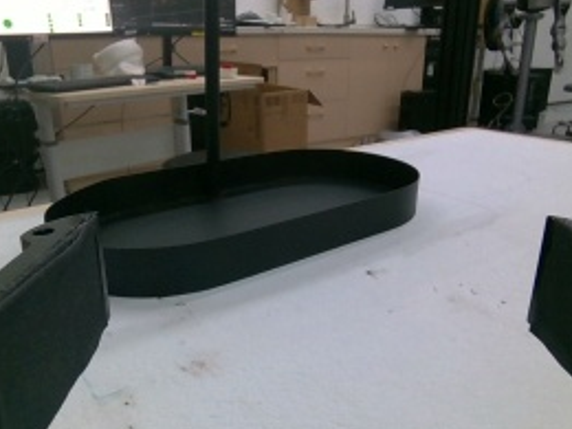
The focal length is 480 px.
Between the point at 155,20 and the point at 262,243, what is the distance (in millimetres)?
1807

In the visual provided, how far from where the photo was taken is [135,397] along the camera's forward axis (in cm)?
19.2

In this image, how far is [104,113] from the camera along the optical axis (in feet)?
6.271

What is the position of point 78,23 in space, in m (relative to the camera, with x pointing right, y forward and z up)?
(-0.706, 1.585, 0.649)

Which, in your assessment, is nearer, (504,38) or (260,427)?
(260,427)

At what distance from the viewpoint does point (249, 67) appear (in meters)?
2.305

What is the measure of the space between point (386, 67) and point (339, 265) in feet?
10.743

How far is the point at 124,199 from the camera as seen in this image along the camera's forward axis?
379mm

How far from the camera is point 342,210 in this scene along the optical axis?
0.319 metres

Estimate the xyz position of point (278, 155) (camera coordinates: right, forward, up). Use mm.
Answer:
(-8, 463, 58)

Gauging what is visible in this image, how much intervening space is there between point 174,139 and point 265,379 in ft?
6.471

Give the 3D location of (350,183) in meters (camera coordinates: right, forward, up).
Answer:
(0.062, 0.465, 0.030)

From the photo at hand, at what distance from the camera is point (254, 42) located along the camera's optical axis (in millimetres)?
2687

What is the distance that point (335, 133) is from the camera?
326.0 cm

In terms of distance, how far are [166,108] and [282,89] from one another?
26.01 inches

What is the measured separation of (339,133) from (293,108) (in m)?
0.934

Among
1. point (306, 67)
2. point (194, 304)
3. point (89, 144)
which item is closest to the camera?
point (194, 304)

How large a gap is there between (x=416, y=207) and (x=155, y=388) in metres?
0.280

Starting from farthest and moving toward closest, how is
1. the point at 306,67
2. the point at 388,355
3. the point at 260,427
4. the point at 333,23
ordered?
the point at 333,23, the point at 306,67, the point at 388,355, the point at 260,427

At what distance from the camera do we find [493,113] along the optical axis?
3.625 meters

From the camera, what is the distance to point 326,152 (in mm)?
476

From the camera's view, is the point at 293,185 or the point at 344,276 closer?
the point at 344,276

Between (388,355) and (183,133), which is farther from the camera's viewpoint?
(183,133)
